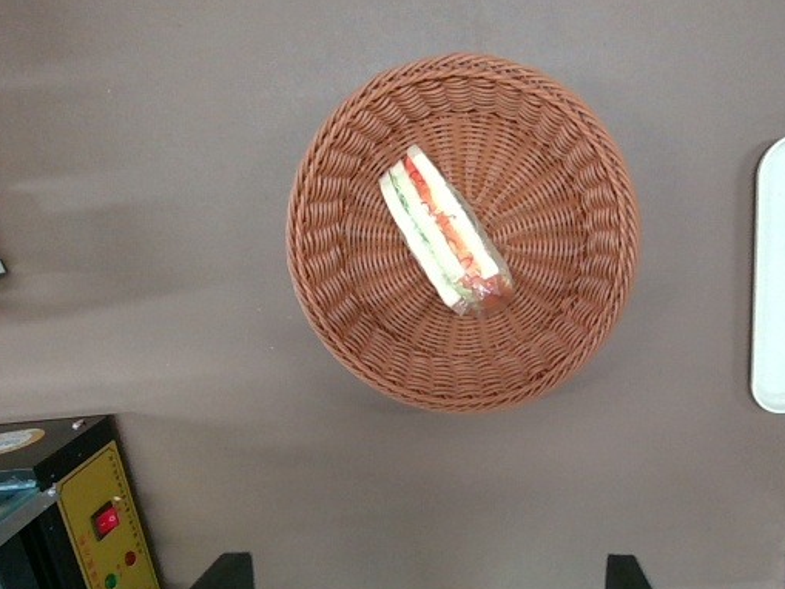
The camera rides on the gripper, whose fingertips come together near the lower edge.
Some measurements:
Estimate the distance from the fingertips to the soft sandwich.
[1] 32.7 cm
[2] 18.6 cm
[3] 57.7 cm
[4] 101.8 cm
1

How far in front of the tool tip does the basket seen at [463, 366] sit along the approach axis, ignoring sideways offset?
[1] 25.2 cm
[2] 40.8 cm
2

